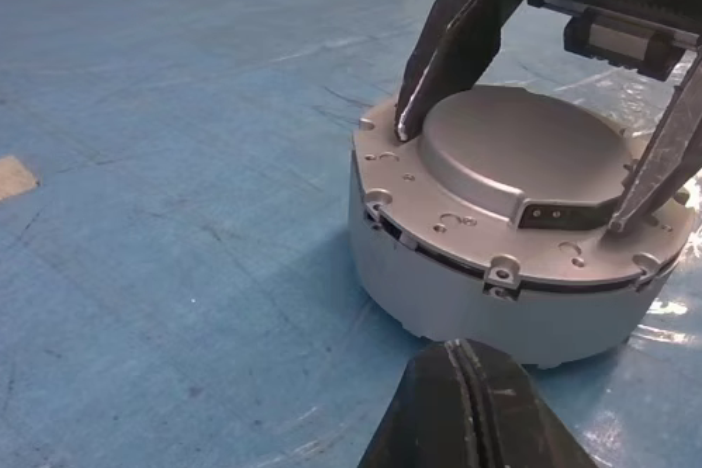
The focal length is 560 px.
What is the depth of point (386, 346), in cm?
14.7
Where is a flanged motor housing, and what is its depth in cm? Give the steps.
Position in the image: (484, 243)
Edges: (352, 182), (675, 265)
Apparent span = √((675 - 352)² + (265 - 182)²) = 333 px
Physical span ≈ 8.0 cm
Distance from the camera = focal length · physical span / apparent span = 560 · 8.0 / 333 = 13.5 cm
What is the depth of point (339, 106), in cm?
25.3
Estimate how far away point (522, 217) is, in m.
0.127
